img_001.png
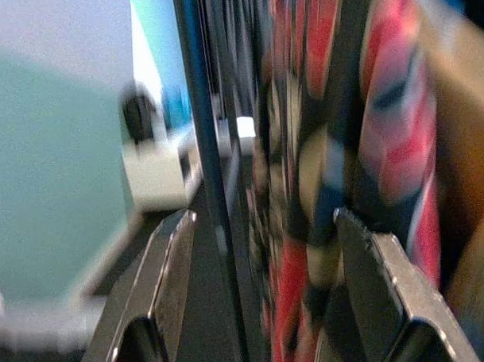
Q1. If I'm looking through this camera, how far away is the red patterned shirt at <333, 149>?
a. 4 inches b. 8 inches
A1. a

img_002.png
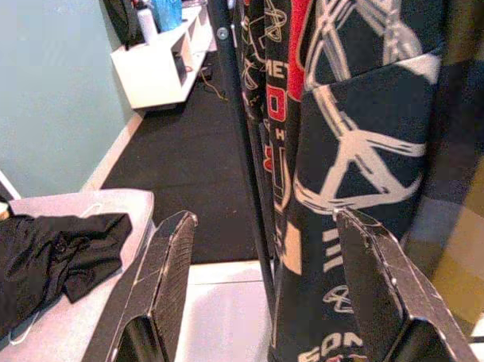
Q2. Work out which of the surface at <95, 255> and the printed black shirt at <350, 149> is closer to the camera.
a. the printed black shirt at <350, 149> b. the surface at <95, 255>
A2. a

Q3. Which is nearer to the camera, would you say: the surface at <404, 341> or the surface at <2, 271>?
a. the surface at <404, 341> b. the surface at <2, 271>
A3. a

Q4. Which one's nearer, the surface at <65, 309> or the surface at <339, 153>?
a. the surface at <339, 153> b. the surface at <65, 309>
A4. a

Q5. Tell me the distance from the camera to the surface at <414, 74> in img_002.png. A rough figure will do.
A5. 5 inches

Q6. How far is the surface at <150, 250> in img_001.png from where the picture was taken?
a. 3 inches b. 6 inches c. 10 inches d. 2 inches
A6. a

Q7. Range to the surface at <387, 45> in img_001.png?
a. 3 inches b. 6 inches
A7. a

